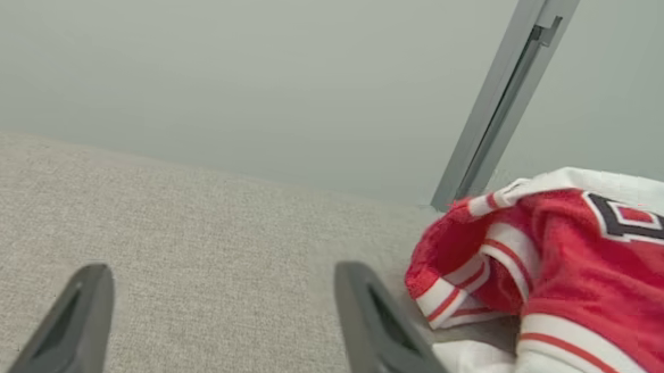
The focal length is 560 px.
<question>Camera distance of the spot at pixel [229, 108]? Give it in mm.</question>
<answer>718</answer>
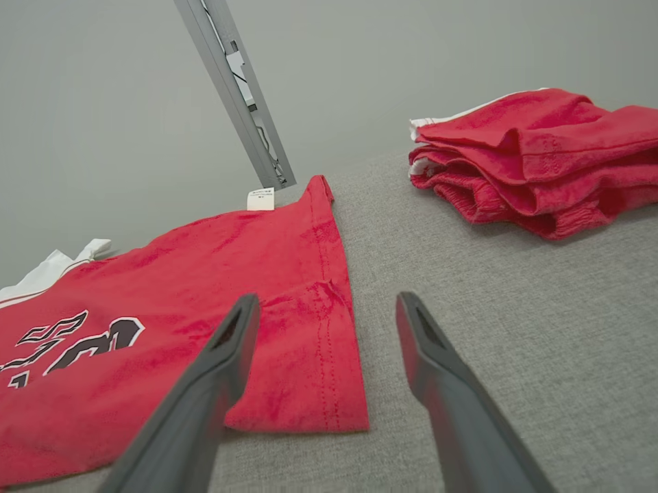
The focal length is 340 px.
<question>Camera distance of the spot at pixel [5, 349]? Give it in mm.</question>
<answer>264</answer>
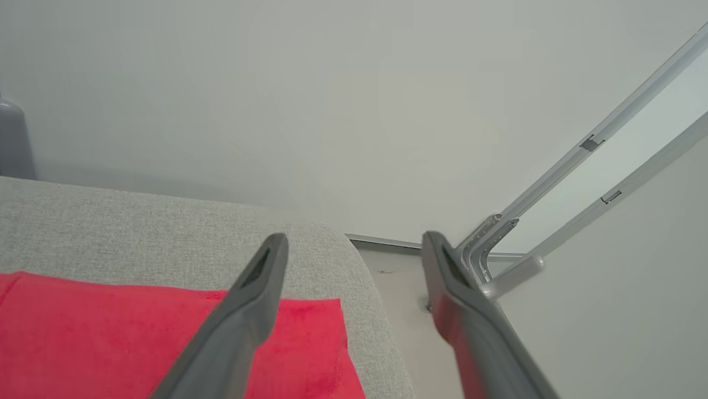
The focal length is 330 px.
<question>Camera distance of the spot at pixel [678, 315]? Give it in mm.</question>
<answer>587</answer>
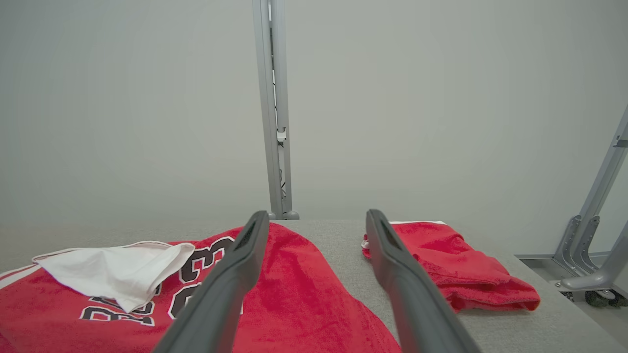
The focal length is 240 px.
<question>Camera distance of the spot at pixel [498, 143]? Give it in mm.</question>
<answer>696</answer>
